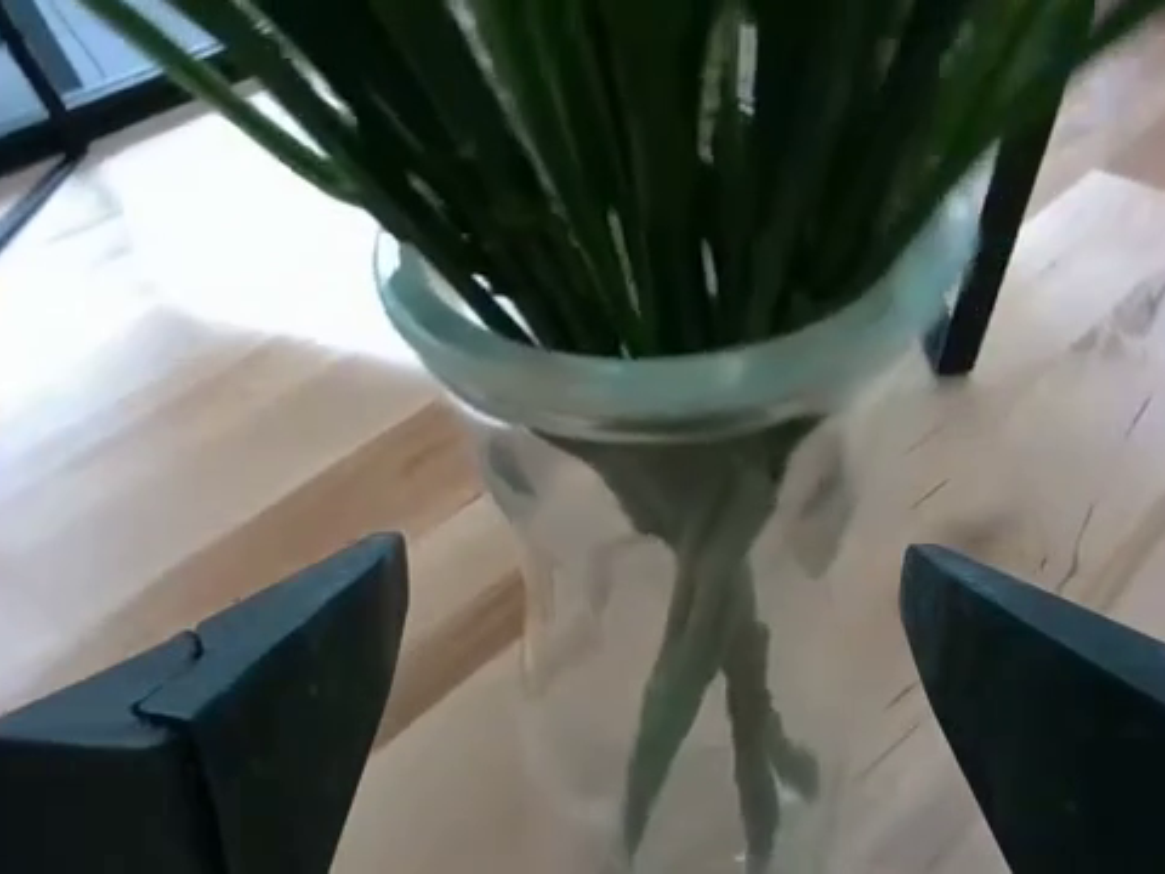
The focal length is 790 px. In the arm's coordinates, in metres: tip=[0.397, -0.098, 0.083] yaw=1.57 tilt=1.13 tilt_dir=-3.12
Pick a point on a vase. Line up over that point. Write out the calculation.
Vase: pixel (690, 775)
Going straight down, the gripper lands at: (661, 799)
Gap right in the image ~ 0.007 m
Gap up in the image ~ 0.005 m
Image right, in the arm's axes = (cos(yaw), sin(yaw)) = (cos(1.57), sin(1.57)) = (0.001, 1.000)
Image up, in the arm's axes = (-sin(yaw), cos(yaw)) = (-1.000, 0.001)
Move = gap right * image right + gap up * image up = 0.007 * (0.001, 1.000) + 0.005 * (-1.000, 0.001) = (-0.005, 0.007) m
Target = tip + move = (0.397, -0.098) + (-0.005, 0.007) = (0.392, -0.091) m
Distance to move = sqrt((-0.005)**2 + 0.007**2) = 0.009 m
Lined up to begin with (within 0.02 m)? 0.009 < 0.02, so yes
